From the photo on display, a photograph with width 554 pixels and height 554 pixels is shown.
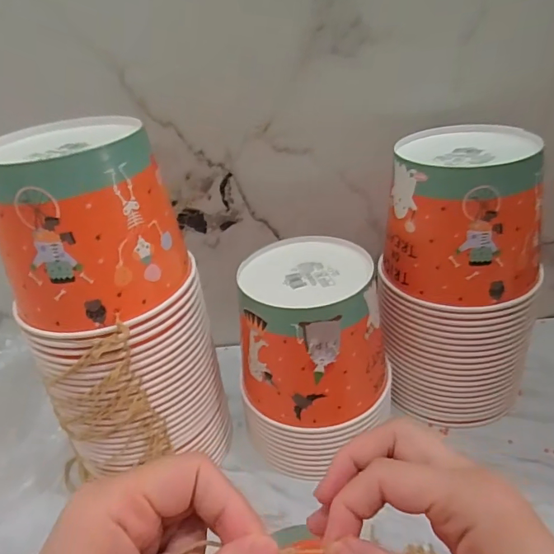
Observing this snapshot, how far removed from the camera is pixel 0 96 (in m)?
0.504

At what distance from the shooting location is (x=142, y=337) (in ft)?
1.273

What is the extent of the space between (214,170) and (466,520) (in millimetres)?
450

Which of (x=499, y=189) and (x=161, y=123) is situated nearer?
(x=499, y=189)

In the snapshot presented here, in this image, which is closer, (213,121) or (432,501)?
(432,501)

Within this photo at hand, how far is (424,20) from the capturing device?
47.7cm

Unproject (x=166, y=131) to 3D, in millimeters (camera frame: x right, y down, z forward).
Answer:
(-124, -163, 527)

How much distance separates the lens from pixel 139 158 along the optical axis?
363 millimetres

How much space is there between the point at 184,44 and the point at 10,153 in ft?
0.717

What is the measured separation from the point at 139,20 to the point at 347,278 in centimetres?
33.5

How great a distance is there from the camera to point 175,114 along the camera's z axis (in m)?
0.518

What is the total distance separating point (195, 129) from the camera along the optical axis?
0.528 m

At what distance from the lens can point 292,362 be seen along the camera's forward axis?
16.66 inches

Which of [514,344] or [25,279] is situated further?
[514,344]

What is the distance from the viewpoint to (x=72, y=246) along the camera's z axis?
340 millimetres

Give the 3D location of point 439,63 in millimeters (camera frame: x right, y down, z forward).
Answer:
(172, -226, 496)

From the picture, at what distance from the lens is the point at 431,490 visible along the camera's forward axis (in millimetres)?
199

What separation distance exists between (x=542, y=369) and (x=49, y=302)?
597 millimetres

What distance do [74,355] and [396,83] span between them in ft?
1.367

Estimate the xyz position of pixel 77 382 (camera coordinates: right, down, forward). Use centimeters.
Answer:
(-16.7, 8.8, 39.3)

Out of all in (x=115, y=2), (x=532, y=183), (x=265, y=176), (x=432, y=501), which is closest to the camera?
(x=432, y=501)

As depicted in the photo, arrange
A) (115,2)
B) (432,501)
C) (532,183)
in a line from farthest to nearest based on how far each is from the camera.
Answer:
(115,2), (532,183), (432,501)

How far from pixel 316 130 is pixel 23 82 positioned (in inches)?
12.56
